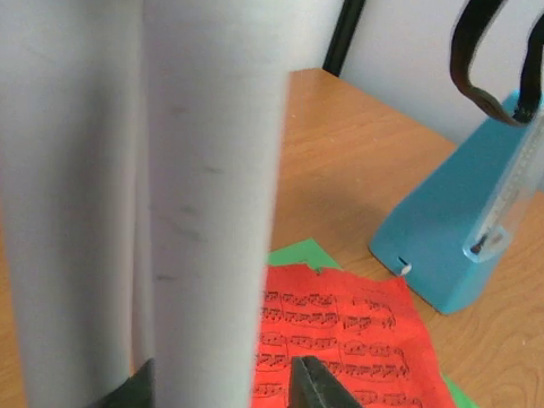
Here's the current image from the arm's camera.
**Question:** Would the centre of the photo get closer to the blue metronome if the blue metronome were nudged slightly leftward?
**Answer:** Yes.

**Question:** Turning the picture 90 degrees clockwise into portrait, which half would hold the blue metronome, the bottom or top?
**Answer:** Bottom.

